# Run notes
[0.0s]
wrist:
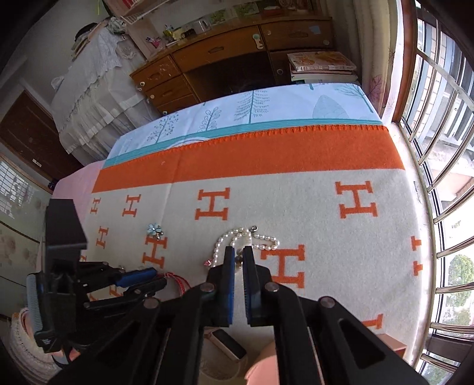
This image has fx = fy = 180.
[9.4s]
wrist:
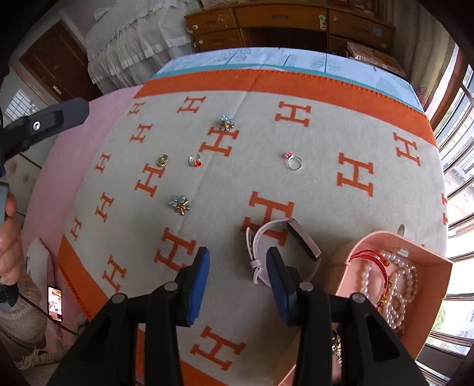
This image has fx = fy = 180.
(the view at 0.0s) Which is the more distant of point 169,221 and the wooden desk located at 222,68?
The wooden desk located at 222,68
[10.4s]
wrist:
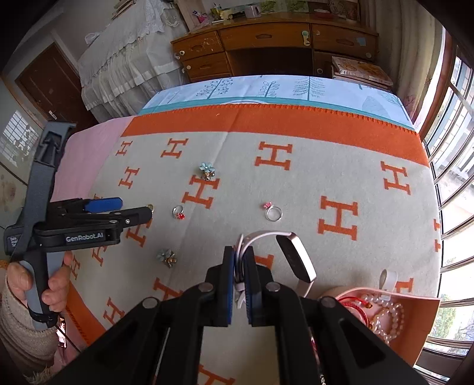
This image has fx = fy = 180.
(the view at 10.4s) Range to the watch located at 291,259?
About 5.1 inches
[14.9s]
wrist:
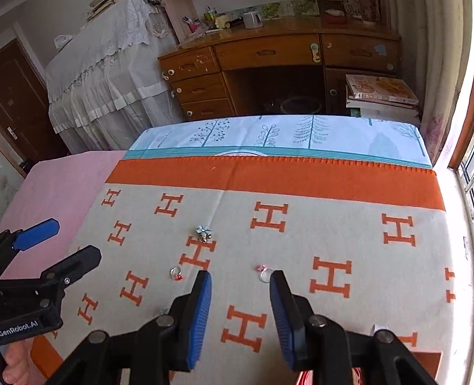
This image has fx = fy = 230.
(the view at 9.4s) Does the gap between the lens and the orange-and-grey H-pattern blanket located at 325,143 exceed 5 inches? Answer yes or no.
Yes
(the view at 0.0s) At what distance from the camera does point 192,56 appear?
About 28.0 inches
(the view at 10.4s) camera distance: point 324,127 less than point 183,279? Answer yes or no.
No
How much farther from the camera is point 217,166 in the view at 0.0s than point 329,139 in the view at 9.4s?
2.5 inches
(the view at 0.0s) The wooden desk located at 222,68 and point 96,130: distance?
About 45.8 inches
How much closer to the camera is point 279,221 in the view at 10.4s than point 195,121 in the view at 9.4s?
2.4 inches
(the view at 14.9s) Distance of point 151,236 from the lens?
About 13.6 inches
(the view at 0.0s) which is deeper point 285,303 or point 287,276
Point 287,276
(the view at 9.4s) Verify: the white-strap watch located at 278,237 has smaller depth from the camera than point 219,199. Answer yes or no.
Yes
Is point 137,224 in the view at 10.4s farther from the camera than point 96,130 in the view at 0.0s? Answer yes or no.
No
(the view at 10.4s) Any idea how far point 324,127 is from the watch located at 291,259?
About 8.2 inches
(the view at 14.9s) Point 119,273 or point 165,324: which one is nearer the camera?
Point 165,324
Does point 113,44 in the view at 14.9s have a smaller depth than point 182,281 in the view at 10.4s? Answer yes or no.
No
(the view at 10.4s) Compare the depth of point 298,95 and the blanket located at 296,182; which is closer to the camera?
The blanket located at 296,182
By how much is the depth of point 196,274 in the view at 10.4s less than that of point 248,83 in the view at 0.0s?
31.7 inches
